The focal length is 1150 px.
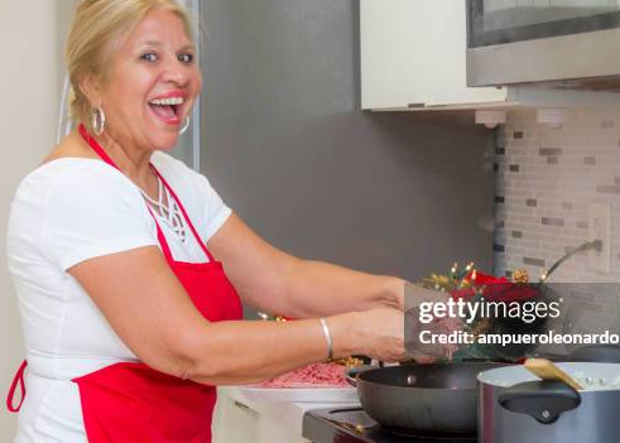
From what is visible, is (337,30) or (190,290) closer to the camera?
(190,290)

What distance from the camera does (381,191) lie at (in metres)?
2.68

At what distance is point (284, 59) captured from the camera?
8.45 ft

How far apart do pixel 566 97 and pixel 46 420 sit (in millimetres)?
1097

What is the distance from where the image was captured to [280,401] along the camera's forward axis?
215cm

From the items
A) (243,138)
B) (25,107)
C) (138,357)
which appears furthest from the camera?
(25,107)

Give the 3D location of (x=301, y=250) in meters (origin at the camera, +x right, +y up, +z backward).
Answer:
(-0.02, -0.07, -2.62)

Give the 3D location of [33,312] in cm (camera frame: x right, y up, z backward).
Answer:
(-43, -14, -179)

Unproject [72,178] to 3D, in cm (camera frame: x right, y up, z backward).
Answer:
(-36, 6, -174)

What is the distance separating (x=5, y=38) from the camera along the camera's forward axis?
3.02 metres

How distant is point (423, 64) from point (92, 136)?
2.53ft

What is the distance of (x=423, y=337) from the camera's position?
6.05 ft

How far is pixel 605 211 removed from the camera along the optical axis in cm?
231

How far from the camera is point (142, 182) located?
1.94m

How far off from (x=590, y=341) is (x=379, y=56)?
2.94ft

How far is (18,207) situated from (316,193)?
3.19ft

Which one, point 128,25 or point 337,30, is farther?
point 337,30

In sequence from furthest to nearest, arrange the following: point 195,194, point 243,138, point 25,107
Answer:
point 25,107
point 243,138
point 195,194

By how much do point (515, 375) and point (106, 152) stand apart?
29.6 inches

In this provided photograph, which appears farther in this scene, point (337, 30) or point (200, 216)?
point (337, 30)

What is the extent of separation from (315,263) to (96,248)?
598 millimetres

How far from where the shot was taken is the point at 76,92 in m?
1.90

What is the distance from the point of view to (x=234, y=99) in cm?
254
